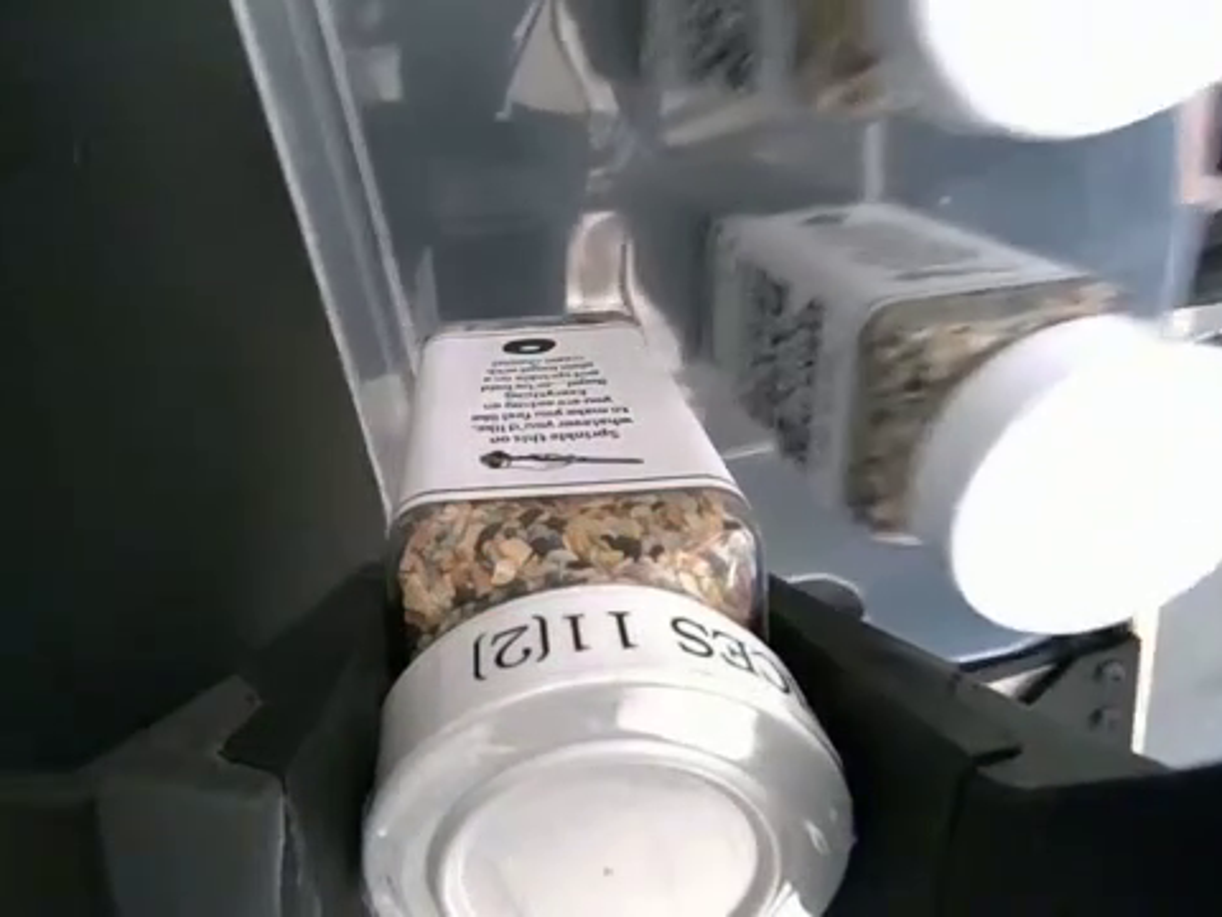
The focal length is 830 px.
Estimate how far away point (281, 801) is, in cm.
6.1
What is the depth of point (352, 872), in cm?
8.0
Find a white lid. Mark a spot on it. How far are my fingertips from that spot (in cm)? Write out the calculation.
Where the fingertips would meet: pixel (570, 604), depth ≈ 10.9 cm
White lid: pixel (1101, 459), depth ≈ 10.9 cm
Forward = object depth - fingertip depth = 10.9 - 10.9 = 0.0 cm
Right of the fingertips ≈ 7.1 cm
Down from the fingertips ≈ -1.9 cm
Straight-line distance = sqrt(forward^2 + right^2 + down^2) = sqrt(0.0^2 + 7.1^2 + (-1.9)^2) = 7.3 cm
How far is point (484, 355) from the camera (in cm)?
12.9
